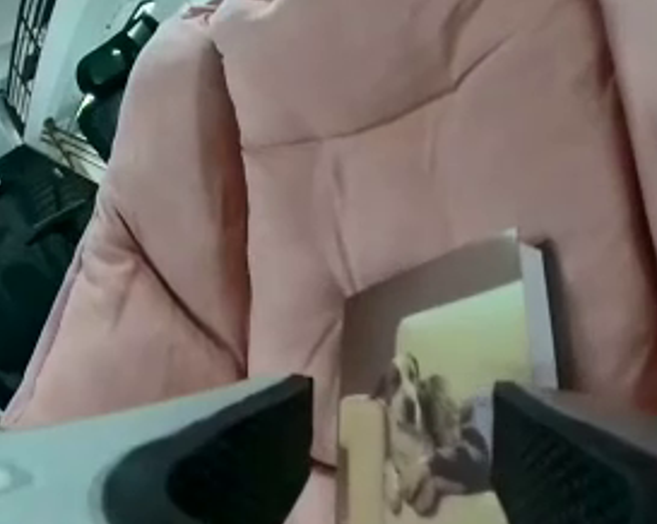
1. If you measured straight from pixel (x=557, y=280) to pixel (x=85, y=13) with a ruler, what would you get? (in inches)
about 200.1 in
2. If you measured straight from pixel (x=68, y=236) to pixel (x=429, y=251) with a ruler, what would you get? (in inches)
about 42.7 in
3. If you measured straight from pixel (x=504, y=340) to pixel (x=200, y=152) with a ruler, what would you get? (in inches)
about 13.4 in
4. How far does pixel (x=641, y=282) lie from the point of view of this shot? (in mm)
about 123 mm
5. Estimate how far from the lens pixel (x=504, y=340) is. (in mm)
about 138 mm
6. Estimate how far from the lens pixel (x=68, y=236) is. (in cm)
about 96.0 cm
